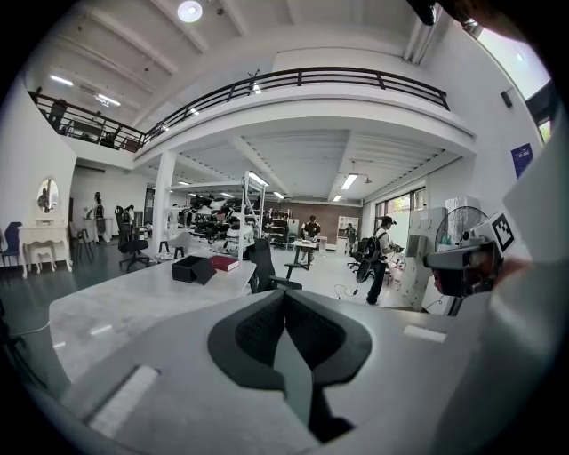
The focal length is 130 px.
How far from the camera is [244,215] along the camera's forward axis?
167.3cm

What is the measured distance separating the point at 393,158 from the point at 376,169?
25.54 inches

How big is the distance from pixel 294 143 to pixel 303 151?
358mm

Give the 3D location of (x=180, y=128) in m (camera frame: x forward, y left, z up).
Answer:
(1.822, 1.922, 1.820)

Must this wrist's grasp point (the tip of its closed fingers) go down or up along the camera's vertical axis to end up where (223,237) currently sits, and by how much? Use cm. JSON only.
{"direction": "down", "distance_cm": 14.5}

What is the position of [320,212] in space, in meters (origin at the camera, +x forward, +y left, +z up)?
(5.314, -1.511, 0.494)

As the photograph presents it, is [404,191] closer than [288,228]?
Yes

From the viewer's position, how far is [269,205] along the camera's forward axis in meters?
5.33

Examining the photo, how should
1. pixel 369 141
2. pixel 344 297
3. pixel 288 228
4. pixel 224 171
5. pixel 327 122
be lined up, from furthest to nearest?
1. pixel 288 228
2. pixel 224 171
3. pixel 344 297
4. pixel 369 141
5. pixel 327 122

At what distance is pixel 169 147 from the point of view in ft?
6.71

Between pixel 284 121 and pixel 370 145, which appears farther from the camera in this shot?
pixel 370 145

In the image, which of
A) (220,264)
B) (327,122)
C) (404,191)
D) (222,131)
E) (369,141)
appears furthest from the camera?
(404,191)

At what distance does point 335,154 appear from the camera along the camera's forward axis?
2.60m

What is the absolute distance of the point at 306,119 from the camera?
1.41 m

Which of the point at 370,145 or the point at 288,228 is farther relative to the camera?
the point at 288,228

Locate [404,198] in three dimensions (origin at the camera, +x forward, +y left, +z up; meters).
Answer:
(3.332, -3.833, 0.832)

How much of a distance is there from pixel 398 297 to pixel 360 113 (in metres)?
3.31

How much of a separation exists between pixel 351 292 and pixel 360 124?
2.99 m

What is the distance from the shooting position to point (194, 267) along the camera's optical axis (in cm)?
64.8

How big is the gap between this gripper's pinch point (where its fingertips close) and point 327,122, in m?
1.95

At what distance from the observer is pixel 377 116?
113.7 centimetres

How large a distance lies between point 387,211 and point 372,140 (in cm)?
365.4

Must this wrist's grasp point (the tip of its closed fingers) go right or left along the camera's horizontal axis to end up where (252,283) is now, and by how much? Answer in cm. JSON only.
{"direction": "left", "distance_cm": 26.4}

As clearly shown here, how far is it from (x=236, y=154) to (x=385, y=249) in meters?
3.64

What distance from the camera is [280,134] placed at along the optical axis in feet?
7.08

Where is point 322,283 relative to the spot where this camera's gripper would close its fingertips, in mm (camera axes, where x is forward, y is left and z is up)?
(2904, -931, -1349)

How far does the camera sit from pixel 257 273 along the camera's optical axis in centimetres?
169.4
